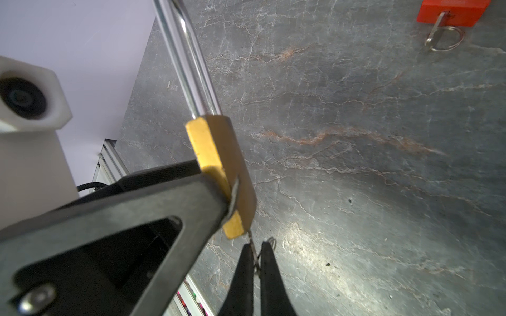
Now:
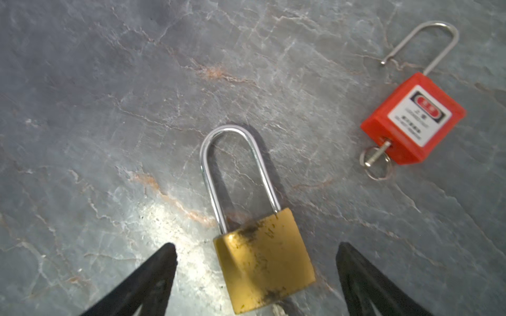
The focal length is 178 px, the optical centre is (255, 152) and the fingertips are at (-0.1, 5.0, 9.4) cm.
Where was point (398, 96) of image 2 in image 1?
out of view
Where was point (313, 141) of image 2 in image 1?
[375, 54]
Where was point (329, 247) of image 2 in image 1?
[418, 121]
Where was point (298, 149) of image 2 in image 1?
[365, 66]
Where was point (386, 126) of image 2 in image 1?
[437, 3]
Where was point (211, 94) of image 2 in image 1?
[290, 67]
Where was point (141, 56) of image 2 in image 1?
[243, 70]
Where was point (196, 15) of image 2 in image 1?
[265, 28]
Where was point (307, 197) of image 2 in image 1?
[384, 94]
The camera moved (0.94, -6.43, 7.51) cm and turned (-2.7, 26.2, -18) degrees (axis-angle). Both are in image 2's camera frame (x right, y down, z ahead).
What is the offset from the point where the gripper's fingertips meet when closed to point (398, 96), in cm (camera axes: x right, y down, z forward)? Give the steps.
Match in image 1: out of view, so can't triangulate
Depth ~ 11.7 cm
Right of the camera ~ 9.4 cm
Down from the camera ~ -3.4 cm
From the fingertips = (right, down, depth) - fingertips = (9.4, -3.4, 11.7) - (-0.1, 5.0, 9.4) = (9.5, -8.4, 2.3) cm
Between the fingers? no
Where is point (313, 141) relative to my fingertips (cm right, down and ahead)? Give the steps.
Match in image 1: (375, 54)
Lens distortion: small, but non-square pixels can throw off triangulation
Depth ~ 13.7 cm
Right of the camera = (x - centre x) * depth / focal length = (313 - 255) * 13.7 / 178 = 4.5 cm
Down from the camera = (y - centre y) * depth / focal length = (141 - 152) * 13.7 / 178 = -0.8 cm
From the fingertips = (right, down, depth) - fingertips = (4.5, -0.8, 13.7) - (-0.1, 5.0, 9.4) = (4.6, -5.8, 4.3) cm
Between the fingers? no
